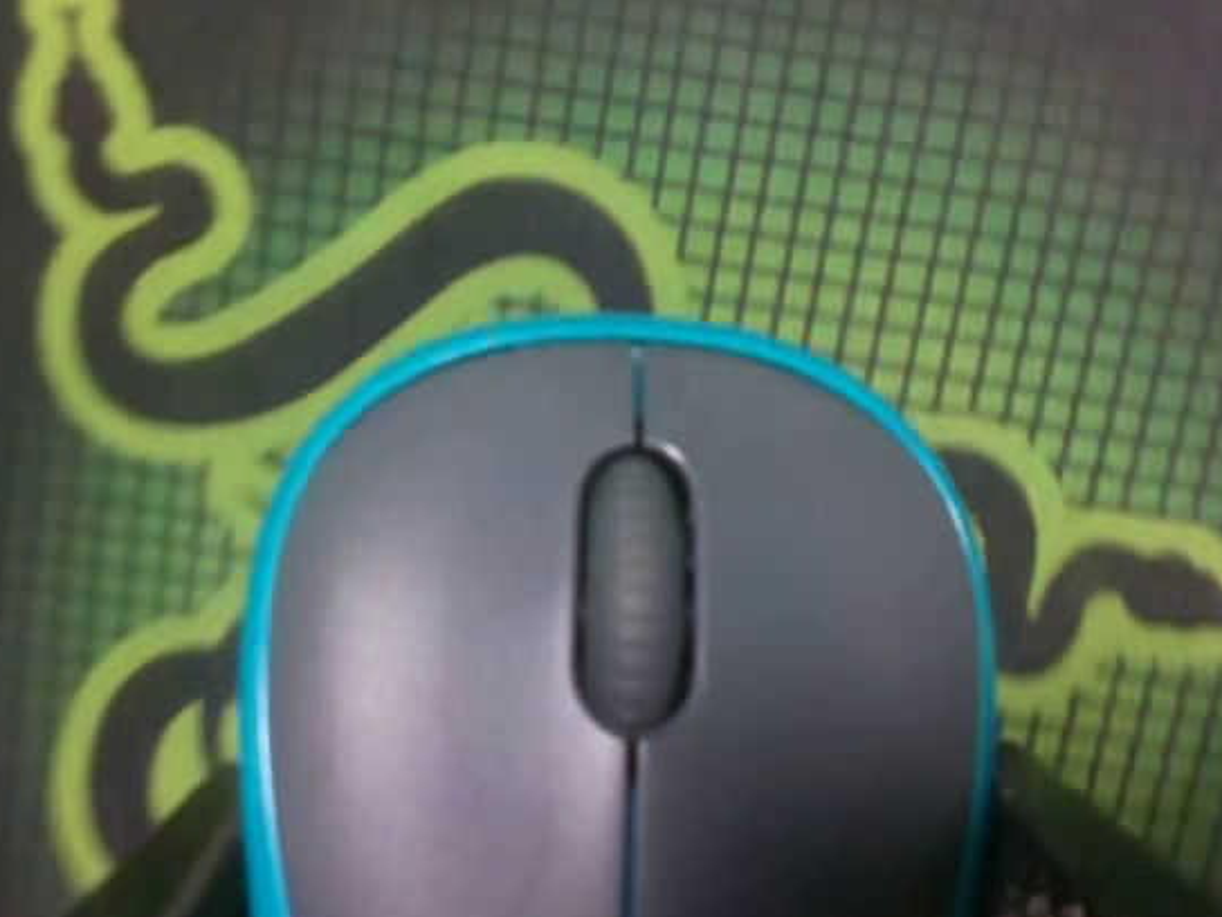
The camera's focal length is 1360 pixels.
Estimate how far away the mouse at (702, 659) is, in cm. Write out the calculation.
True span ≈ 5.7 cm
Endpoints: (241, 659), (993, 659)
Apparent span = 993 − 241 = 752 px
Distance = focal length × true span ÷ apparent span = 1360 × 5.7 ÷ 752 = 10.3 cm
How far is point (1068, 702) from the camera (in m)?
0.14
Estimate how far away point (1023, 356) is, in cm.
13.9
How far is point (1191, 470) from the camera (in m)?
0.14
